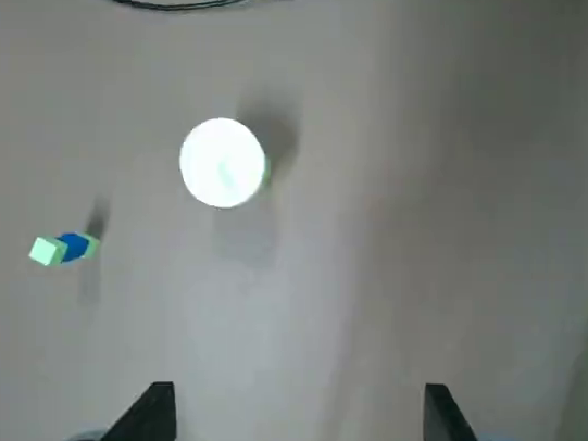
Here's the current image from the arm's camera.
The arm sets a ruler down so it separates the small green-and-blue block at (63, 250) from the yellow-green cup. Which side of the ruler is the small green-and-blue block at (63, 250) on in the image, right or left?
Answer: left
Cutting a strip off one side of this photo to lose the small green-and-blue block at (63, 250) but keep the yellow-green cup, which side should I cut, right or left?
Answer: left
